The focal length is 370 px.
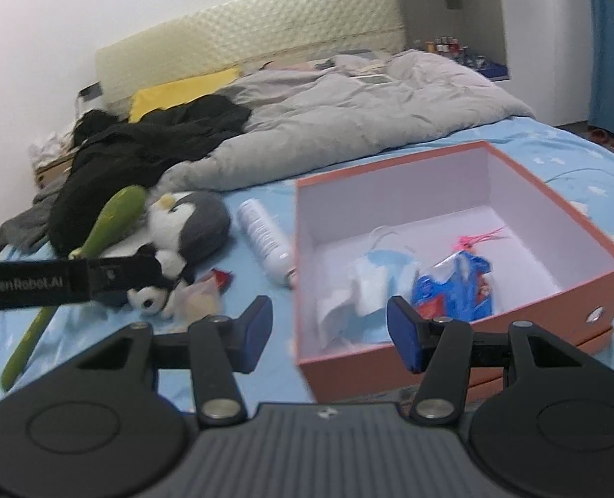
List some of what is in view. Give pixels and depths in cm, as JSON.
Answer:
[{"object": "white bottle", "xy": [267, 240], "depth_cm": 53.2}, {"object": "green toy", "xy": [113, 220], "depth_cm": 52.5}, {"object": "grey-and-white penguin", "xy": [191, 225], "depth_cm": 56.1}]

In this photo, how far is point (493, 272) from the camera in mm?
427

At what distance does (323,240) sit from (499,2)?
5.593 ft

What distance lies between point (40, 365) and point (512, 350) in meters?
0.64

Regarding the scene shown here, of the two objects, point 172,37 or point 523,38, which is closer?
point 523,38

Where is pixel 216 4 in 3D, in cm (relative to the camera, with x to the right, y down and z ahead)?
(-53.3, -135.2, 166.4)

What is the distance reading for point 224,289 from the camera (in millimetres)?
542

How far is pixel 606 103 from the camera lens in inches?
60.61

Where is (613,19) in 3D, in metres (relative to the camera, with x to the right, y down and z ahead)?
(1.739, -1.267, 1.185)

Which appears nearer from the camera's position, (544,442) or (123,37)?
(544,442)

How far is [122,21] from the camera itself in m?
1.64

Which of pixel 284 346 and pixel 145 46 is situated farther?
pixel 145 46

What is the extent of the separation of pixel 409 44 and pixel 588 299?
2.01 m

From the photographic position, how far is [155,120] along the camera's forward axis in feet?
3.67

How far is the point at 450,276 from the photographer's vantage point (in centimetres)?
41.1

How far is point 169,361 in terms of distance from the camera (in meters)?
0.09

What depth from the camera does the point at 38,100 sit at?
1.57m

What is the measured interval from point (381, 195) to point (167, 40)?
71.02 inches
